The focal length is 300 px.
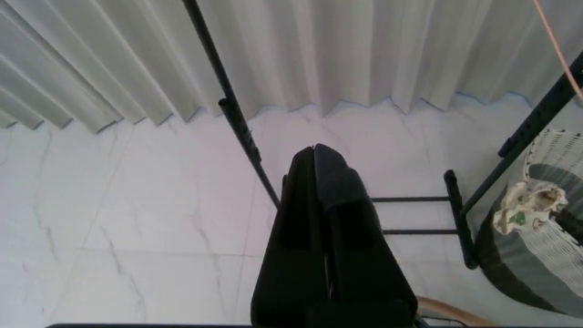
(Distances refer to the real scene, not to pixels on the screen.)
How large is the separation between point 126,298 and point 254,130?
3.139 ft

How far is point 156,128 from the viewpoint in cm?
166.7

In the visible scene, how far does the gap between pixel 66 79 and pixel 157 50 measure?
0.558m

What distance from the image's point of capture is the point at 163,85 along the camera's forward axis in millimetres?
1451

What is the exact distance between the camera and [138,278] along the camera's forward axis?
1246 millimetres

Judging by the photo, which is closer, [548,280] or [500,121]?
[548,280]

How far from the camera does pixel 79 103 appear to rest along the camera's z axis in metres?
1.601

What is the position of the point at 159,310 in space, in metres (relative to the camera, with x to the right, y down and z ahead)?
(-0.521, 0.577, 1.164)

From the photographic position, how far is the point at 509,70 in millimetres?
1226

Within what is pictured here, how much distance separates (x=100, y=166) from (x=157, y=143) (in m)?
0.331

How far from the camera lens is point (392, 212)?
4.020 ft

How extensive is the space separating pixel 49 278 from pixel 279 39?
1481 mm

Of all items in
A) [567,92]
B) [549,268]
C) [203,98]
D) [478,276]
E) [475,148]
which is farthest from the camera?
[203,98]

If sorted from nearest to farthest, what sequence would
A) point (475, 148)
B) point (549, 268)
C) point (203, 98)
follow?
point (549, 268)
point (475, 148)
point (203, 98)

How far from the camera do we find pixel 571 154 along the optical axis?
2.785 ft

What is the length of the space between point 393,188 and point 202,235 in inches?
34.19

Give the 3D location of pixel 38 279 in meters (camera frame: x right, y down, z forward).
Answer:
(-1.152, 0.518, 1.327)

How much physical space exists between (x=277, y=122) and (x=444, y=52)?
0.832 m

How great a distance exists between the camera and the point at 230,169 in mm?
1462

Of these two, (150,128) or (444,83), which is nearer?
(444,83)

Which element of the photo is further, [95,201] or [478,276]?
[95,201]

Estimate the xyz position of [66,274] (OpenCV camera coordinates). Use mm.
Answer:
(-1013, 493, 1314)

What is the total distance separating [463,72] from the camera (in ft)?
4.136
